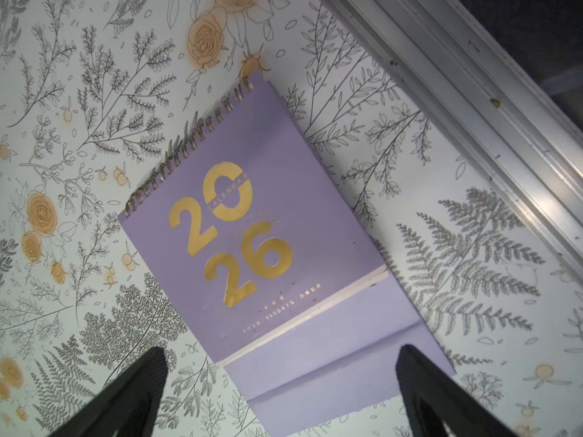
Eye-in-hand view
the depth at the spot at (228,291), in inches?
6.9 inches.
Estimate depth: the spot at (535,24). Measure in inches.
Maybe 5.5 inches.
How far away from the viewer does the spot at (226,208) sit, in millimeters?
164 millimeters or so.
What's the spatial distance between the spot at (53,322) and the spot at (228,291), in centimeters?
About 22.7 centimeters, straight-line.
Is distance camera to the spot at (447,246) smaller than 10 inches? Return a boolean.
true
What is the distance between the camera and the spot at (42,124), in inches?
Close to 8.1 inches.
